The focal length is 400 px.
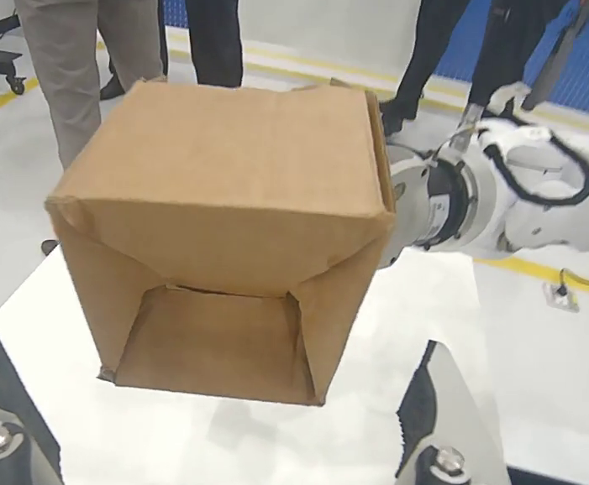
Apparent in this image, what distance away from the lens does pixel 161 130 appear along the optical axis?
0.118m

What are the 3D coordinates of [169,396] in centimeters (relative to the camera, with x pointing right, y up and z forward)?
(-12.8, -15.8, 38.6)

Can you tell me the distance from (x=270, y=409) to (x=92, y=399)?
0.614ft

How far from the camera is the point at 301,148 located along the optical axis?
0.114 meters

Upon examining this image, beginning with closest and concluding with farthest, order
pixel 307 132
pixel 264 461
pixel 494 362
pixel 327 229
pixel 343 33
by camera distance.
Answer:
1. pixel 327 229
2. pixel 307 132
3. pixel 264 461
4. pixel 494 362
5. pixel 343 33

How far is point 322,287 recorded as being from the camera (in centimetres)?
11.6

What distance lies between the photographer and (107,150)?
4.24 inches

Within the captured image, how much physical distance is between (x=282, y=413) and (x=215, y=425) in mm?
74

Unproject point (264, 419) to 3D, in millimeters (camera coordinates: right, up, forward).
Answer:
(-29, -181, 395)

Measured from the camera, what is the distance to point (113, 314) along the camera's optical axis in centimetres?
11.8

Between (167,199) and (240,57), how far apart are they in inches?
75.64

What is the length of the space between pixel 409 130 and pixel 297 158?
2.809 meters

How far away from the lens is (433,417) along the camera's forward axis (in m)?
0.097

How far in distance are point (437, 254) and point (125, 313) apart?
2.114 ft

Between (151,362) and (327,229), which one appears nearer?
(327,229)

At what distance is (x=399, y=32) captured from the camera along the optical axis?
115.74 inches

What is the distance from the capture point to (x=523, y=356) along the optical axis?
1.403 metres

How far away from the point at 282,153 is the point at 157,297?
0.064m

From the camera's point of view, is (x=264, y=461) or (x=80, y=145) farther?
(x=80, y=145)

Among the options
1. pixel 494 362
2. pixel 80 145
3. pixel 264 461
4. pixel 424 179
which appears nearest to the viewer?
pixel 424 179

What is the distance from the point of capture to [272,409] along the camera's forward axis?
1.330 ft

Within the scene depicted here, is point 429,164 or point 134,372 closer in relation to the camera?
point 134,372

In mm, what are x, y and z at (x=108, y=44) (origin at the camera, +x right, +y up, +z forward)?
(-505, 542, 1138)
